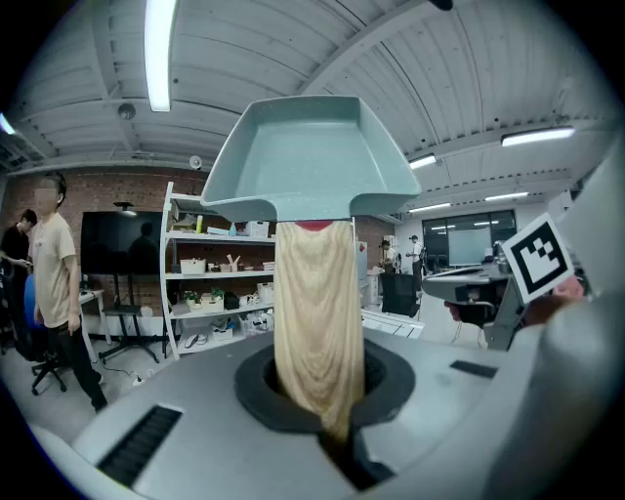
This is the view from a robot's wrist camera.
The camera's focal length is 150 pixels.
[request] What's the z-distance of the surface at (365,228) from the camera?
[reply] About 441 cm.
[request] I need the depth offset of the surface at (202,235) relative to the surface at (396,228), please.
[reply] About -435 cm.
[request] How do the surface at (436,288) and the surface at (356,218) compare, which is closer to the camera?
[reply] The surface at (436,288).
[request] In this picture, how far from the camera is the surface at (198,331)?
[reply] About 159 cm.
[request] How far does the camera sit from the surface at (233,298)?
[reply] About 163 cm.
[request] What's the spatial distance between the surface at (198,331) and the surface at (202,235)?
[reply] About 137 cm.
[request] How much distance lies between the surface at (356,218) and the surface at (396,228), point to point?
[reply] About 275 cm.
